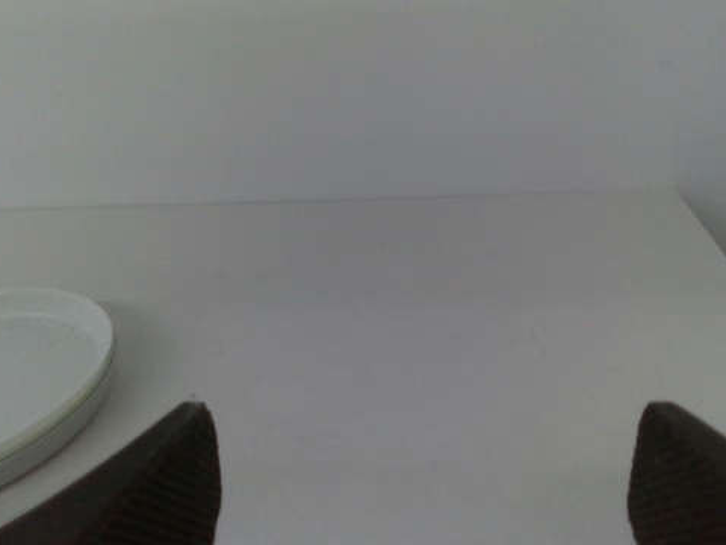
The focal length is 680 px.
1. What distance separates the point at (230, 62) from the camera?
I'd estimate 590 millimeters.
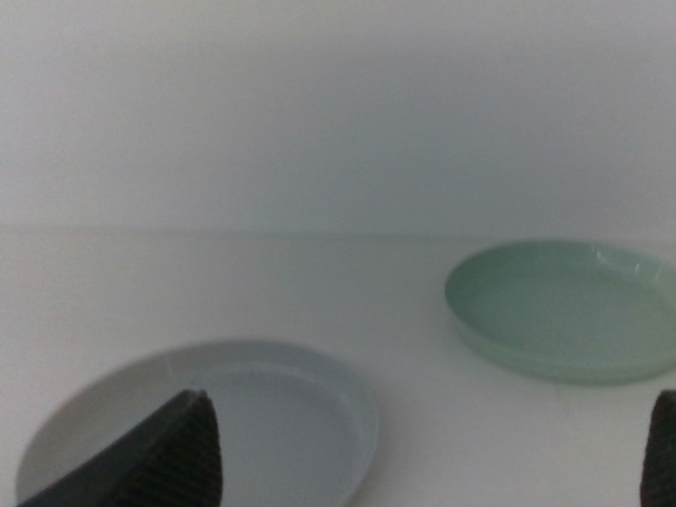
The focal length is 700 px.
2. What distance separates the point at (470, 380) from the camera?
I'd estimate 460 millimeters.
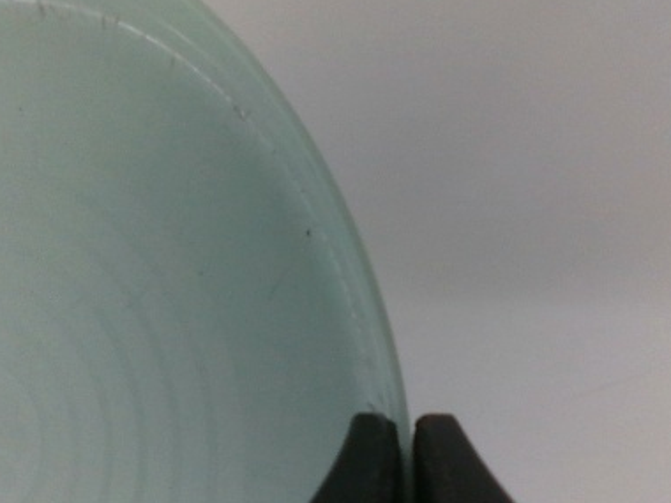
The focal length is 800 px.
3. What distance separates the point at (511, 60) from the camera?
I'd estimate 253 millimeters.
